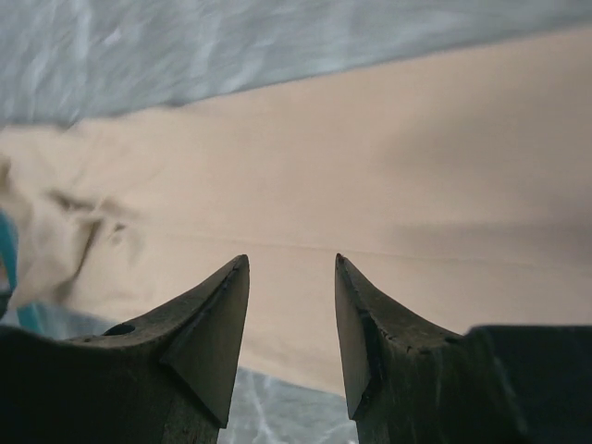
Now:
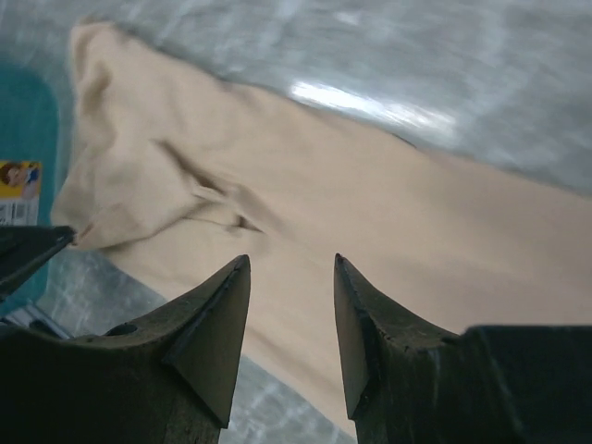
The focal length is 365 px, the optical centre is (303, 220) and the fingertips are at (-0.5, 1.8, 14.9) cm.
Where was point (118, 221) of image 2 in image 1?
[45, 269]
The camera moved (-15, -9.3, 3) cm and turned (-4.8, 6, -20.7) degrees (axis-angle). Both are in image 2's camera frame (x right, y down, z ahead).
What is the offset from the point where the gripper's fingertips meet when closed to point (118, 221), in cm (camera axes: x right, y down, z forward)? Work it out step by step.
Match in image 1: (45, 269)
Lens distortion: small
With the camera's turn undone = (45, 269) rotated by (4.8, -6, 20.7) degrees = (-13, 132)
Disparity in x = -13 - 118 = -131 px
Pixels from centre = -13 - 303 = -316 px
Depth = (focal length × move right - pixels from centre × move ahead) / disparity = (365 × (-15) - (-316) × 3) / (-131) = (-5475 - (-948)) / (-131) = -4527 / (-131) = 34.6 cm
Right of the camera ≈ -17.7 cm
Down from the camera ≈ 0.1 cm
Offset = (right, down, depth) - fingertips = (-17.7, 0.1, 34.6) - (-0.5, 1.8, 14.9) = (-17.2, -1.7, 19.7) cm
Between the fingers? no
